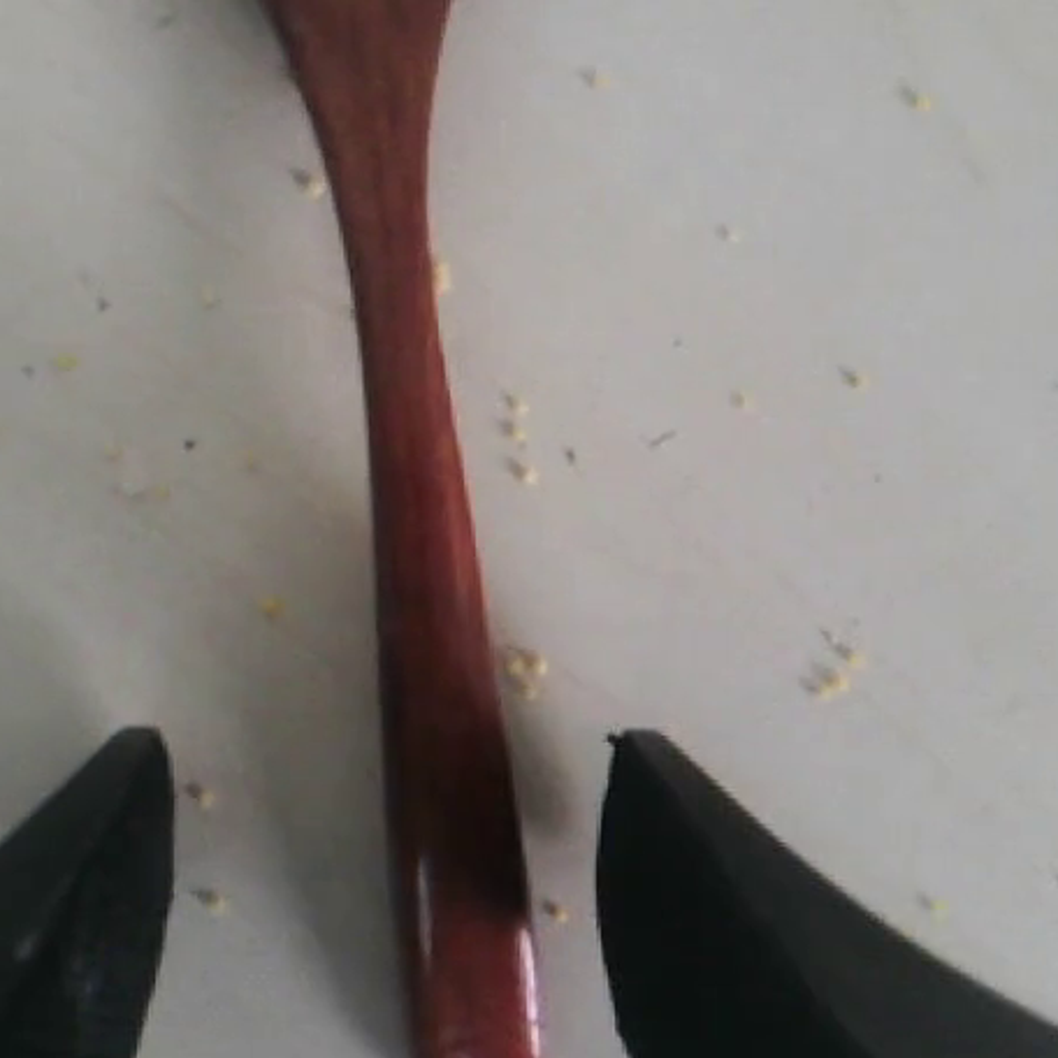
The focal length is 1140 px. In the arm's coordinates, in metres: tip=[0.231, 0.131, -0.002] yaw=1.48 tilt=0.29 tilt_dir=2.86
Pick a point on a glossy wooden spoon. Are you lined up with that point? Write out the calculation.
Glossy wooden spoon: pixel (363, 56)
Where the gripper would land: (387, 793)
Offset right in the image ≈ -0.004 m
Offset up in the image ≈ 0.079 m
Image right, in the arm's axes = (cos(yaw), sin(yaw)) = (cos(1.48), sin(1.48)) = (0.091, 0.996)
Image up, in the arm's axes = (-sin(yaw), cos(yaw)) = (-0.996, 0.091)
Move = offset right × image right + offset up × image up = -0.004 × (0.091, 0.996) + 0.079 × (-0.996, 0.091) = (-0.079, 0.003) m
Target = tip + move = (0.231, 0.131) + (-0.079, 0.003) = (0.152, 0.134) m
Length of the move = √((-0.079)² + 0.003²) = 0.079 m
Lined up (within 0.02 m)? 0.079 ≥ 0.02, so no
